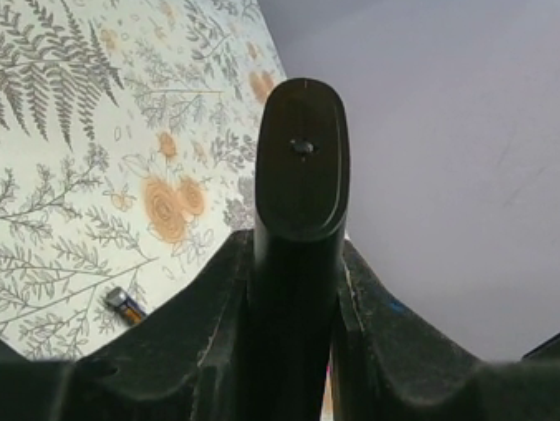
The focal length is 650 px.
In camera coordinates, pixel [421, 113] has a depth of 0.766 m.
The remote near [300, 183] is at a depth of 0.092 m.
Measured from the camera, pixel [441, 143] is 0.761 m away.
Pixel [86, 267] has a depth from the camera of 0.331 m.
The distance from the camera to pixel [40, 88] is 0.348 m.
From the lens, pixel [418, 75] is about 0.764 m away.
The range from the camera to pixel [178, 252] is 0.412 m.
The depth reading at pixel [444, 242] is 0.770 m.
